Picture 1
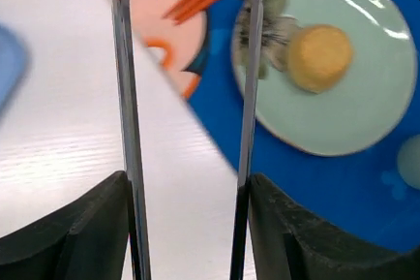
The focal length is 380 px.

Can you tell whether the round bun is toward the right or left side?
right
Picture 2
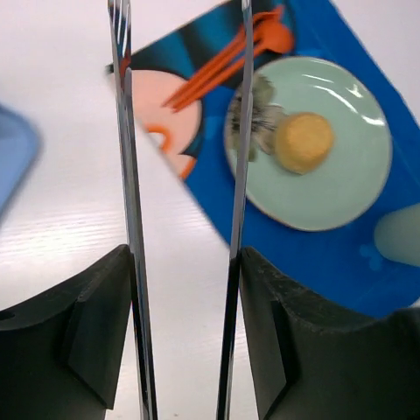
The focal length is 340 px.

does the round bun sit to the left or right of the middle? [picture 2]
right
